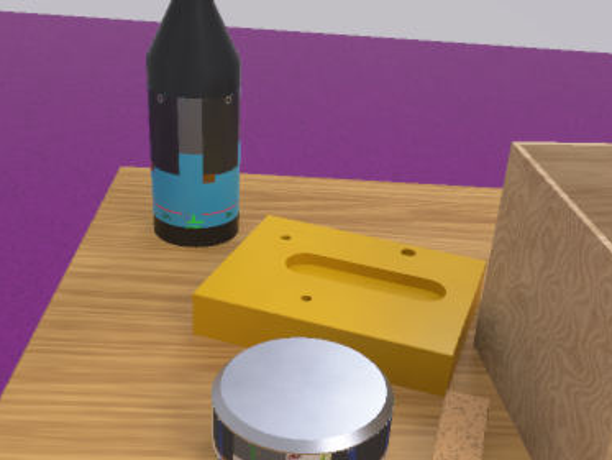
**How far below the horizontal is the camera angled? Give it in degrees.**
27 deg

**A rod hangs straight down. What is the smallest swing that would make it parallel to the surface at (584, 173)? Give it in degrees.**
0 deg

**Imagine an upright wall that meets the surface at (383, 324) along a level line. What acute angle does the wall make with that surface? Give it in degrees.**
90 deg

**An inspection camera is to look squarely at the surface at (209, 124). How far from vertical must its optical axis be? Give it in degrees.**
90 deg

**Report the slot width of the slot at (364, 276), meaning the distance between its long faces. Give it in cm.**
3 cm

